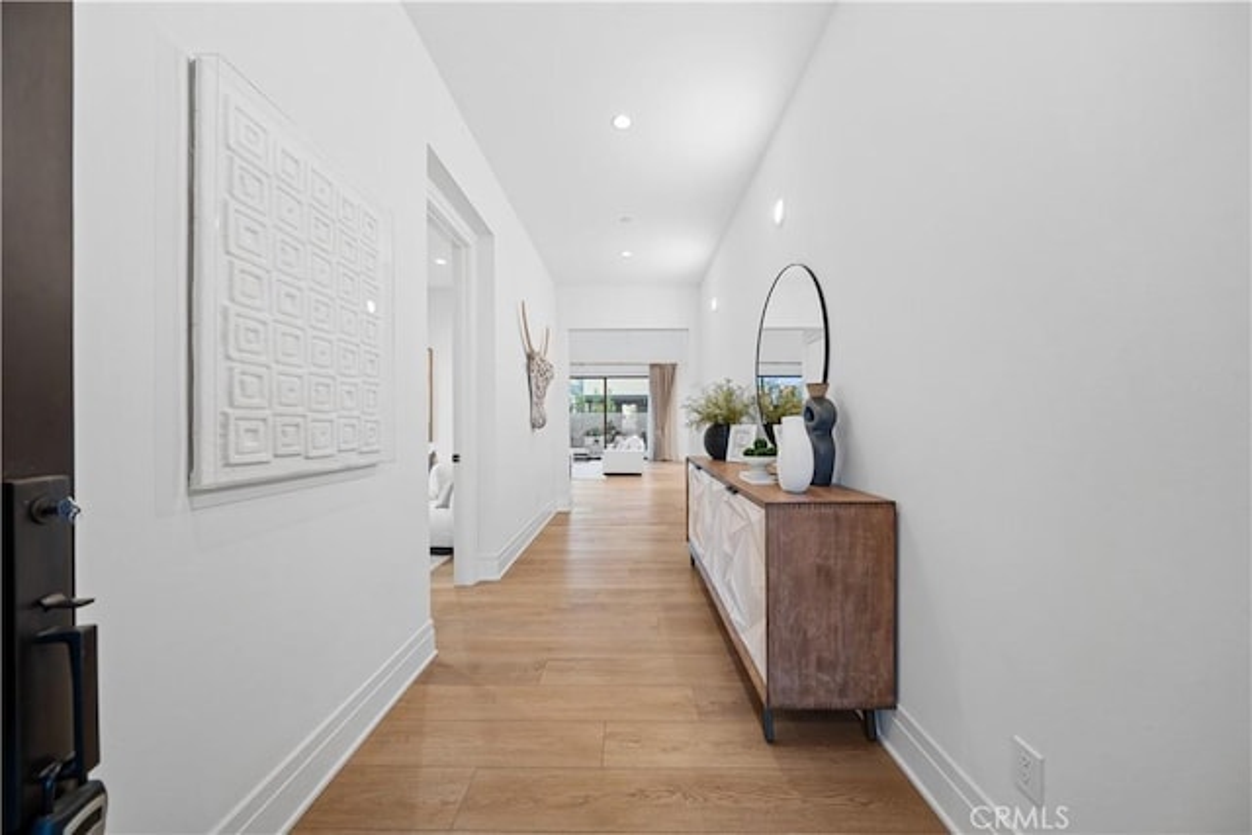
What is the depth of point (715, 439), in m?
3.730
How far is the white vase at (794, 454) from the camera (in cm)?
197.2
